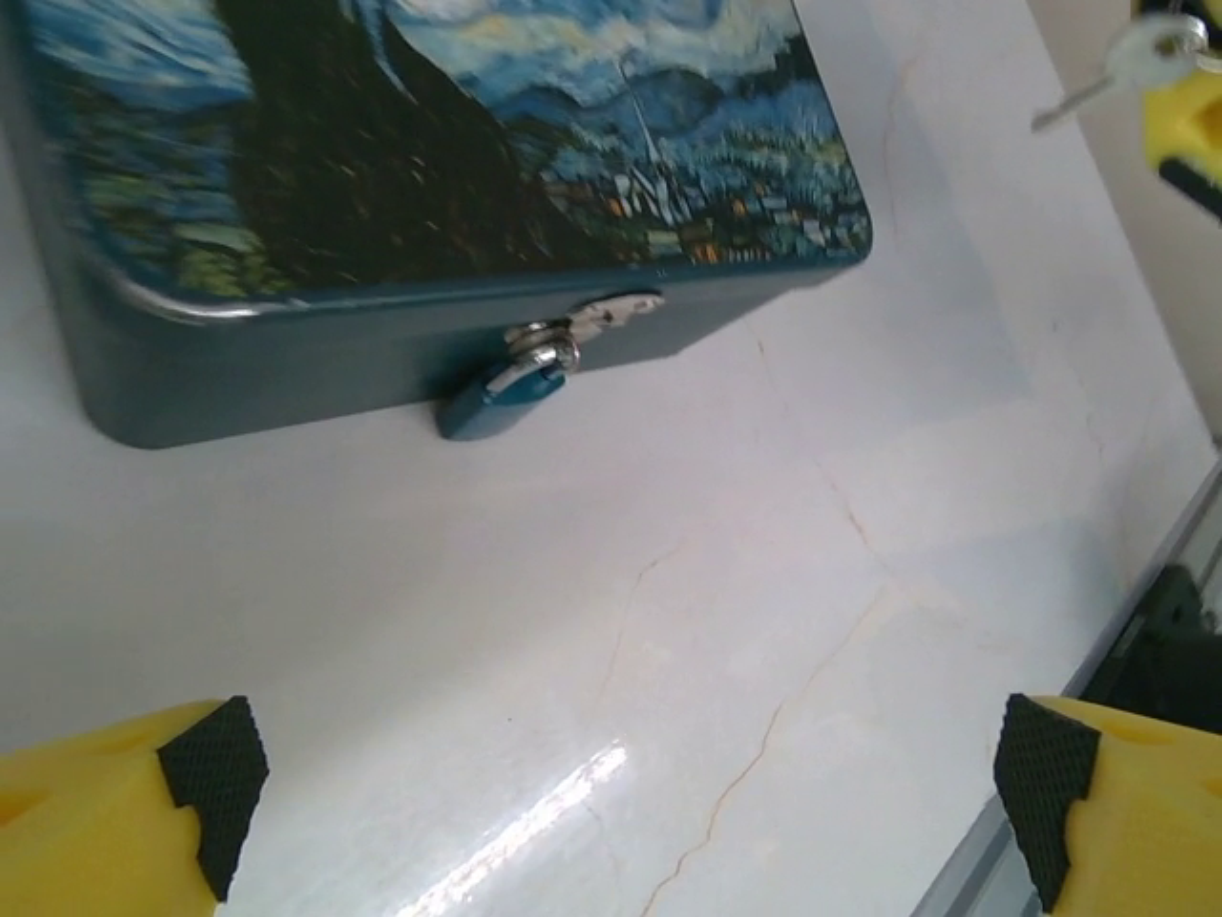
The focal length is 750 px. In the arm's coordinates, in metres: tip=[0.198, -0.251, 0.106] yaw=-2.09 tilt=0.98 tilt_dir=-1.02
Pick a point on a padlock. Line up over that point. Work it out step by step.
Padlock: pixel (501, 398)
Spot straight below the gripper: (384, 729)
Offset right in the image ≈ 0.010 m
Offset up in the image ≈ 0.073 m
Image right, in the arm's axes = (cos(yaw), sin(yaw)) = (cos(-2.09), sin(-2.09)) = (-0.496, -0.868)
Image up, in the arm's axes = (-sin(yaw), cos(yaw)) = (0.868, -0.496)
Move = offset right × image right + offset up × image up = 0.010 × (-0.496, -0.868) + 0.073 × (0.868, -0.496) = (0.058, -0.045) m
New position = tip + move = (0.198, -0.251) + (0.058, -0.045) = (0.256, -0.296) m
Length of the move = √(0.058² + (-0.045)²) = 0.073 m
Lined up to begin with (within 0.02 m)? 0.073 ≥ 0.02, so no
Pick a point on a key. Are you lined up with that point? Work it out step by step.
Key: pixel (1146, 52)
Spot straight below the gripper: (384, 729)
Offset right in the image ≈ 0.072 m
Offset up in the image ≈ 0.109 m
Image right, in the arm's axes = (cos(yaw), sin(yaw)) = (cos(-2.09), sin(-2.09)) = (-0.496, -0.868)
Image up, in the arm's axes = (-sin(yaw), cos(yaw)) = (0.868, -0.496)
Move = offset right × image right + offset up × image up = 0.072 × (-0.496, -0.868) + 0.109 × (0.868, -0.496) = (0.059, -0.117) m
New position = tip + move = (0.198, -0.251) + (0.059, -0.117) = (0.257, -0.368) m
Length of the move = √(0.059² + (-0.117)²) = 0.131 m
Lined up (within 0.02 m)? 0.131 ≥ 0.02, so no
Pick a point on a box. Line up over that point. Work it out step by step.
Box: pixel (249, 381)
Spot straight below the gripper: (384, 729)
Offset right in the image ≈ -0.043 m
Offset up in the image ≈ 0.057 m
Image right, in the arm's axes = (cos(yaw), sin(yaw)) = (cos(-2.09), sin(-2.09)) = (-0.496, -0.868)
Image up, in the arm's axes = (-sin(yaw), cos(yaw)) = (0.868, -0.496)
Move = offset right × image right + offset up × image up = -0.043 × (-0.496, -0.868) + 0.057 × (0.868, -0.496) = (0.071, 0.009) m
New position = tip + move = (0.198, -0.251) + (0.071, 0.009) = (0.269, -0.242) m
Length of the move = √(0.071² + 0.009²) = 0.072 m
Lined up to begin with (within 0.02 m)? 0.072 ≥ 0.02, so no
